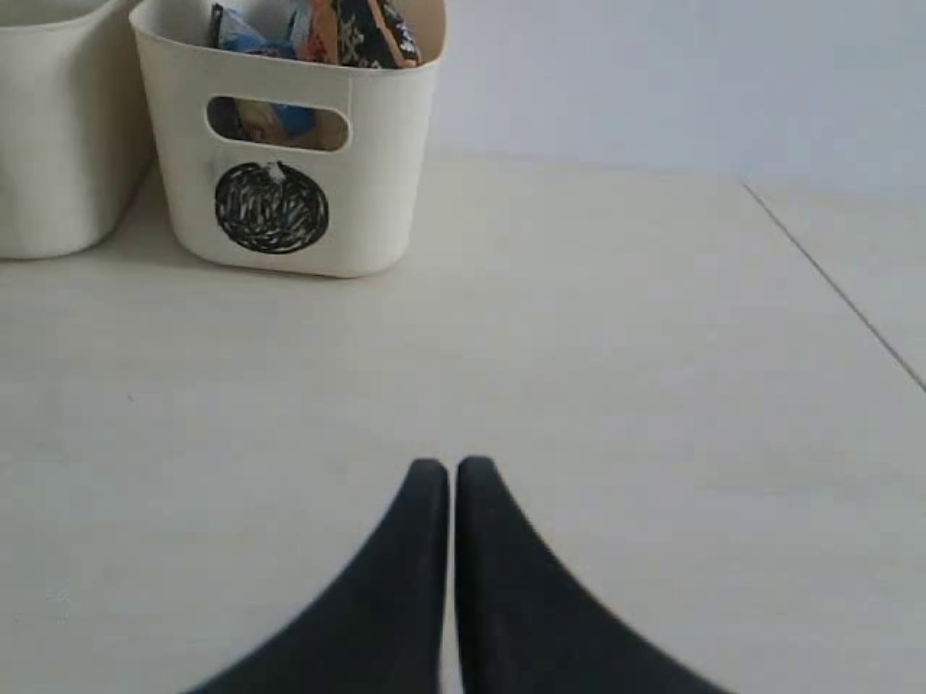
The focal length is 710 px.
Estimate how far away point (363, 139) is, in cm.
40.6
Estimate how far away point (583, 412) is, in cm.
39.7
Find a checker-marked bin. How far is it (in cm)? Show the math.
Position in the image: (252, 206)
Opposite edges: (156, 138), (424, 138)
Size in the image = 424 − 156 = 268 px
Real size ≈ 15.6 cm
Depth = focal length × real size / size in the image = 710 × 15.6 / 268 = 41.3 cm
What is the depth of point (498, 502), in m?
0.099
